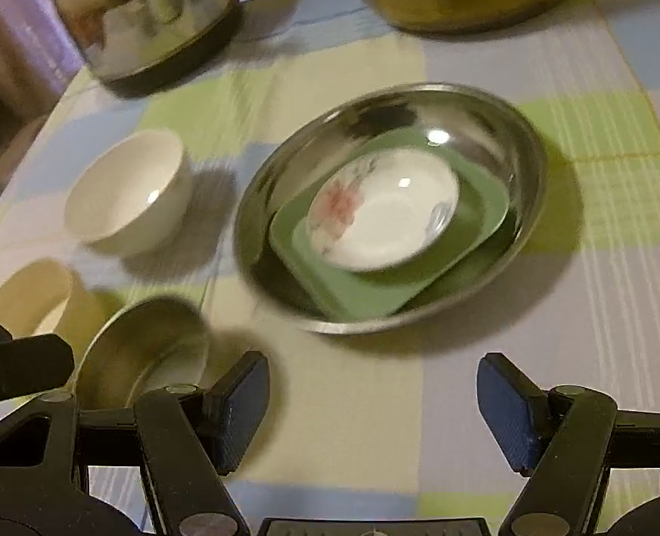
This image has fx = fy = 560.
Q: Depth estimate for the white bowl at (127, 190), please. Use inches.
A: Approximately 19.0 in
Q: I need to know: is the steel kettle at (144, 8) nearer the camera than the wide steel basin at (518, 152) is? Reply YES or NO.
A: NO
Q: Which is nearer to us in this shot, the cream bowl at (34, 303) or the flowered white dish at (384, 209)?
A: The flowered white dish
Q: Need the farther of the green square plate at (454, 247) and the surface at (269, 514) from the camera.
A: The green square plate at (454, 247)
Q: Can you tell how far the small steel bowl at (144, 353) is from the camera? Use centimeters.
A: Approximately 38.1 cm
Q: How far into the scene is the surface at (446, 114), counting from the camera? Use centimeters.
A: Approximately 39.2 cm
